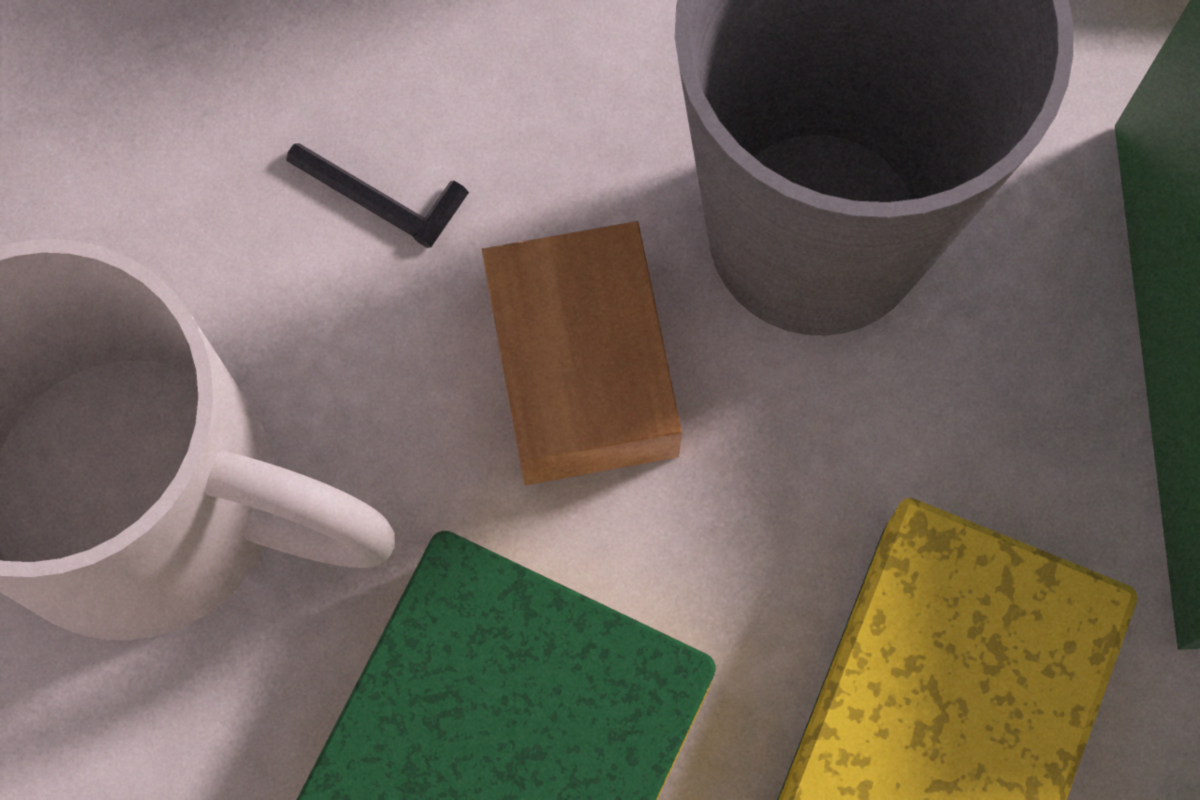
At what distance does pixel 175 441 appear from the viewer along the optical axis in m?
0.48

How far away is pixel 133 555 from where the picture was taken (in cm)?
40.5

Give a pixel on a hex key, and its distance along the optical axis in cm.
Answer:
(379, 200), 49.8 cm

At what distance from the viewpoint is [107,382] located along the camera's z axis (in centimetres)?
48.7

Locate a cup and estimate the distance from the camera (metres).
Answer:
(858, 139), 0.501 metres

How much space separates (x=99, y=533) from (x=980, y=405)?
215mm

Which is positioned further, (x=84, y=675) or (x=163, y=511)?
(x=84, y=675)

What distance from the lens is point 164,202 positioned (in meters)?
0.50

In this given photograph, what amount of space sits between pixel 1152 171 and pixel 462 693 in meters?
0.20

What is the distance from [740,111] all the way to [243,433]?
0.14 meters

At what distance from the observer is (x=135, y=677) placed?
47.1 centimetres

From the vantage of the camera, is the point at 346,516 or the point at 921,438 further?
the point at 921,438

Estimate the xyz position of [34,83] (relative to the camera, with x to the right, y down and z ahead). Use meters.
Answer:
(-0.145, -0.081, 0.513)

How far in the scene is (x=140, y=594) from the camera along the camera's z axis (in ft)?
1.42

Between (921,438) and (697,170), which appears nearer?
(697,170)

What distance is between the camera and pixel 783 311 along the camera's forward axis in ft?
1.56

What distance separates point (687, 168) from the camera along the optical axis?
0.51 m

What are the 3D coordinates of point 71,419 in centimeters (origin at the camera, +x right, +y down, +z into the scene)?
(-12.8, 0.5, 48.5)

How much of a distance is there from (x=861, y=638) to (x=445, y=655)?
0.303 feet
